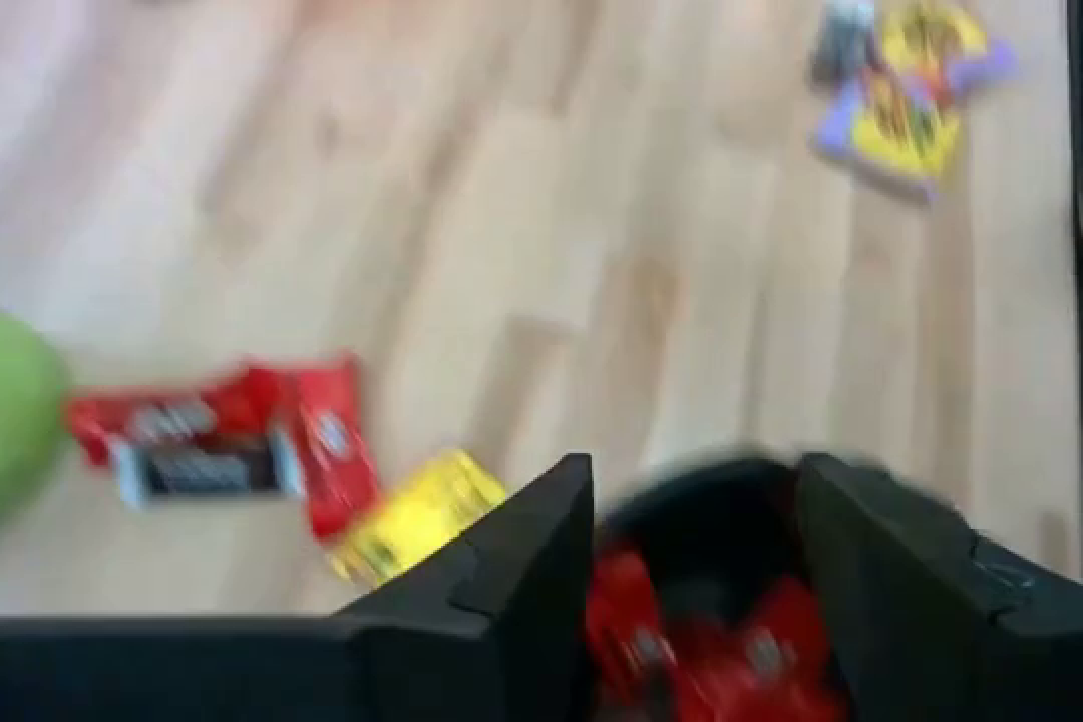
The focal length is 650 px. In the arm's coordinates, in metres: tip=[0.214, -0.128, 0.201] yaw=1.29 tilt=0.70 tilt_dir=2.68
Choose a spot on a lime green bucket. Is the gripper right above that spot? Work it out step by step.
Lime green bucket: pixel (29, 374)
Spot straight below the gripper: (634, 527)
Error right in the image: about -0.248 m
Error up in the image: about 0.072 m
Image right, in the arm's axes = (cos(yaw), sin(yaw)) = (cos(1.29), sin(1.29)) = (0.277, 0.961)
Image up, in the arm's axes = (-sin(yaw), cos(yaw)) = (-0.961, 0.277)
Move = error right * image right + error up * image up = -0.248 * (0.277, 0.961) + 0.072 * (-0.961, 0.277) = (-0.138, -0.218) m
Goal = tip + move = (0.214, -0.128) + (-0.138, -0.218) = (0.076, -0.346) m
Distance to move = sqrt((-0.138)^2 + (-0.218)^2) = 0.258 m
Lined up (within 0.02 m)? 0.258 >= 0.02, so no
